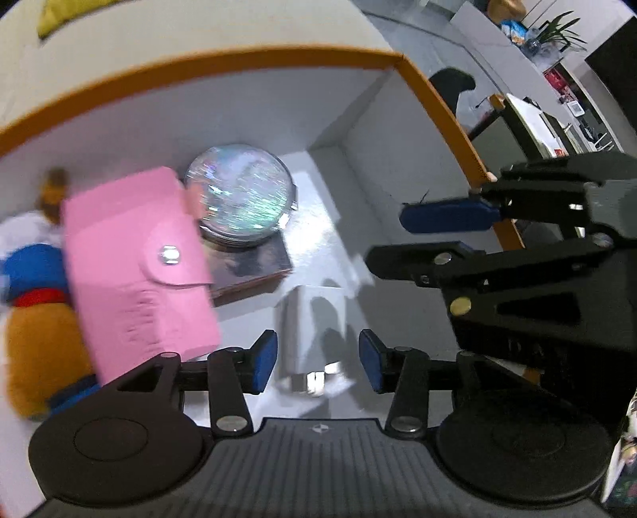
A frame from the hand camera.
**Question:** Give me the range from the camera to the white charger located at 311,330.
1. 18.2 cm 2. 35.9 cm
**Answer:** 1.

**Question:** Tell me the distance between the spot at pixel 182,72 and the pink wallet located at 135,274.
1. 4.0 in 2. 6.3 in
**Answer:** 1.

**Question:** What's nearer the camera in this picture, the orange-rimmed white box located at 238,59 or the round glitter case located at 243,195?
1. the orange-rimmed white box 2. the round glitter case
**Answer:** 1.

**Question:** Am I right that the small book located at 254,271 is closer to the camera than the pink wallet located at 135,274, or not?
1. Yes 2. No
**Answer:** 2.

